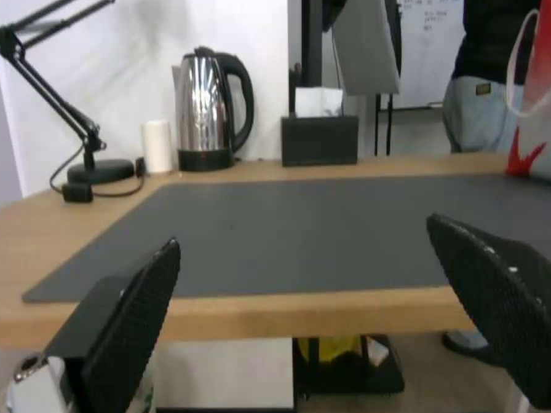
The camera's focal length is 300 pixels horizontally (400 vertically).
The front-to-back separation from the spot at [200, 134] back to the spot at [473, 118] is 45.4 centimetres.
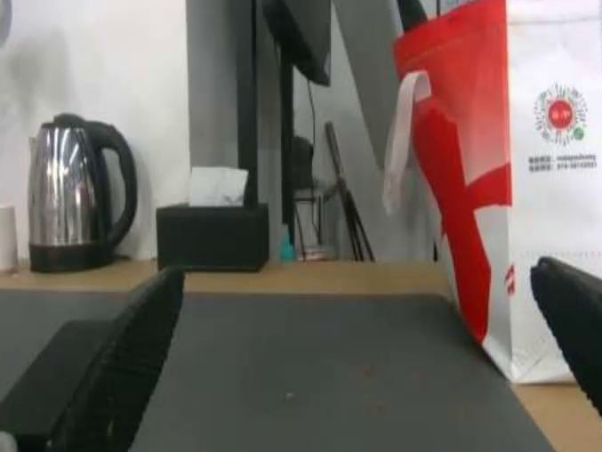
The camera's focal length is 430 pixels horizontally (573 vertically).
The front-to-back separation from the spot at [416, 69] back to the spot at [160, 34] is 47.2 centimetres.
